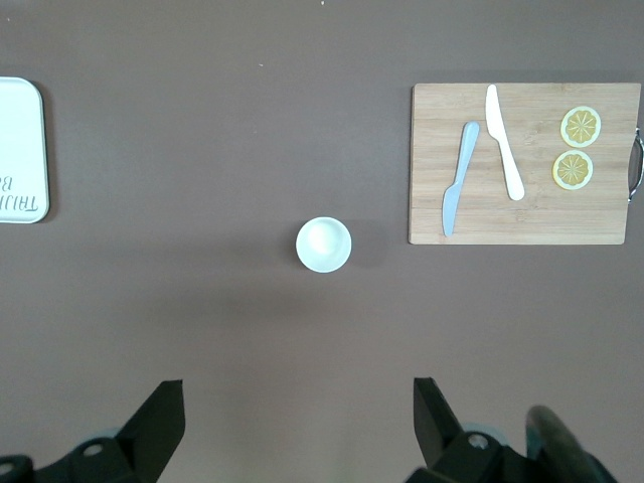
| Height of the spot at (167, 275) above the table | 0 cm |
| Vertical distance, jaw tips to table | 46 cm |
